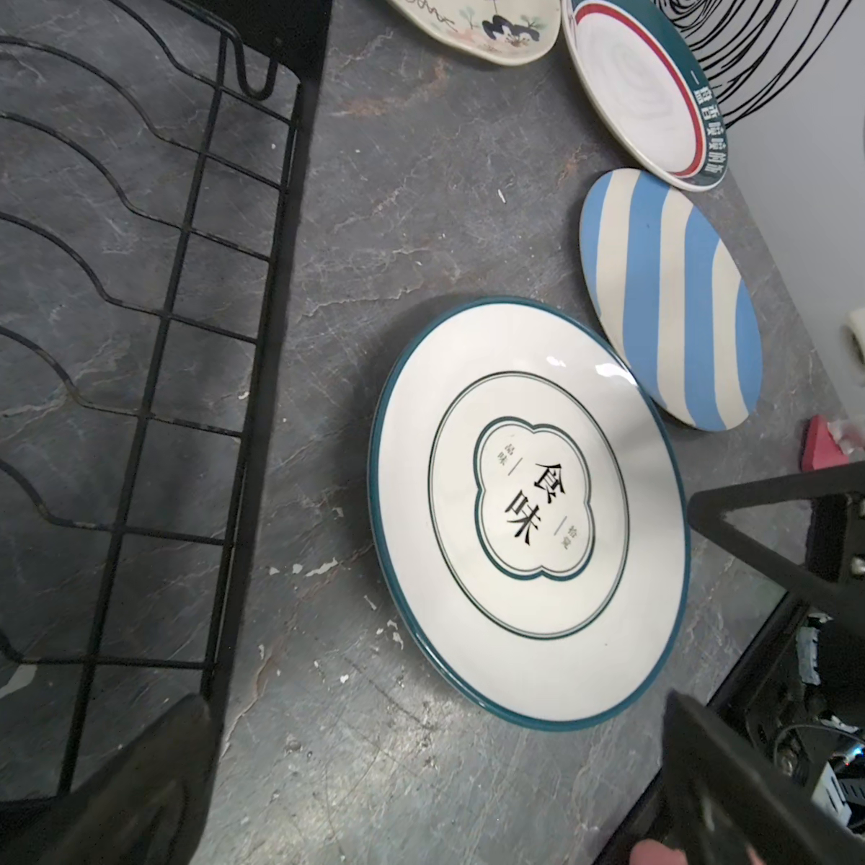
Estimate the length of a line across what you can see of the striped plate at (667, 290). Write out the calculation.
Physical size ≈ 20.2 cm
Opposite edges: (608, 174), (734, 426)
Size in the image = √((734 − 608)² + (426 − 174)²) = 282 px
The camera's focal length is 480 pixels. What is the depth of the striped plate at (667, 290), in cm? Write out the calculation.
Depth = focal length × physical size ÷ size in the image = 480 × 20.2 ÷ 282 = 34.4 cm
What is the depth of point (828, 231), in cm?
49.0
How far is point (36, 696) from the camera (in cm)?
14.9
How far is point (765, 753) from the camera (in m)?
0.286
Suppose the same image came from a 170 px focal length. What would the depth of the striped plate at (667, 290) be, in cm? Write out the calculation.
Depth = focal length × physical size ÷ size in the image = 170 × 20.2 ÷ 282 = 12.2 cm
